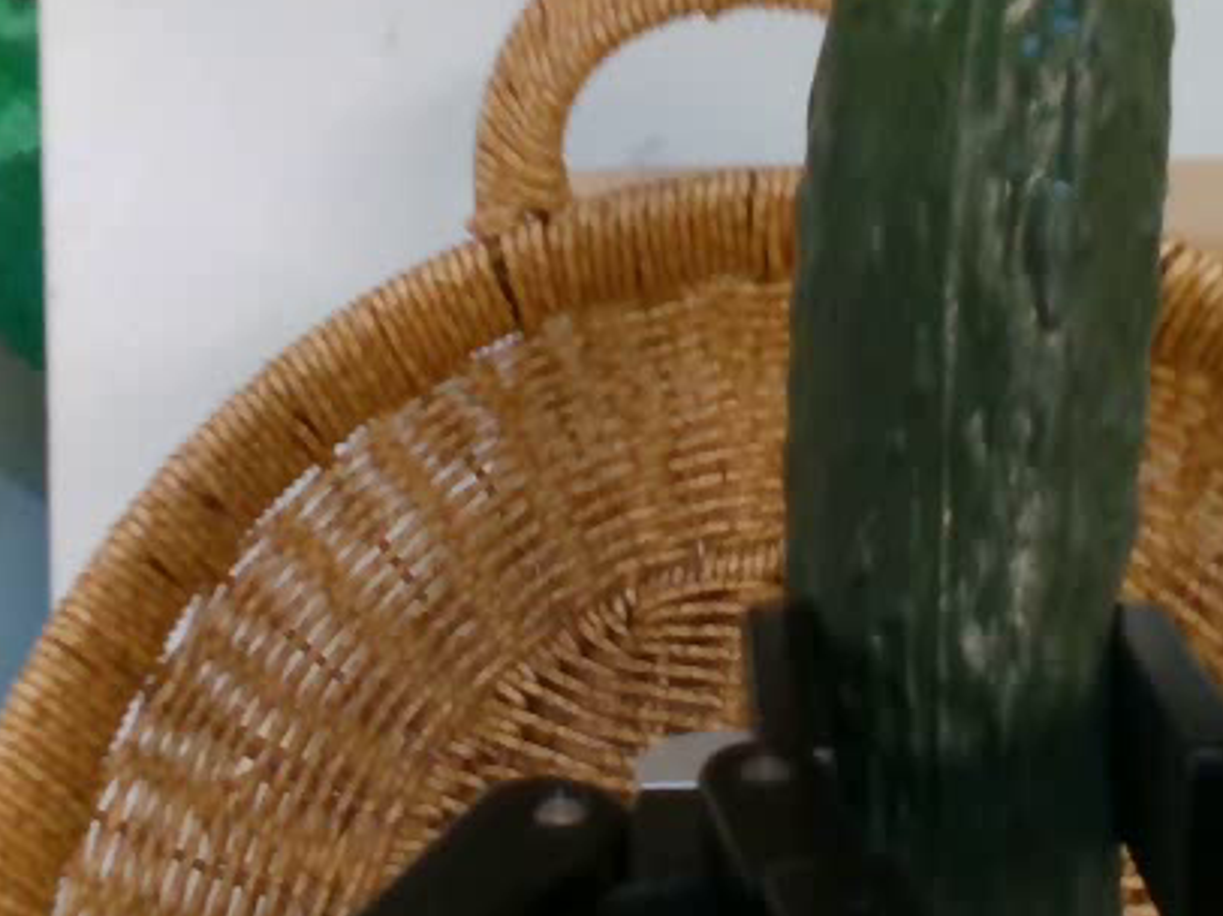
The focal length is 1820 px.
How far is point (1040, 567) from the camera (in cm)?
16.1
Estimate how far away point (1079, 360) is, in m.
0.16
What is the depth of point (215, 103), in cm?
51.5
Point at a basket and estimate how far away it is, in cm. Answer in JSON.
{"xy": [456, 558], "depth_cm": 36.8}
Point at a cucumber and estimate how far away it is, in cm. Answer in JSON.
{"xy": [977, 245], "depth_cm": 15.5}
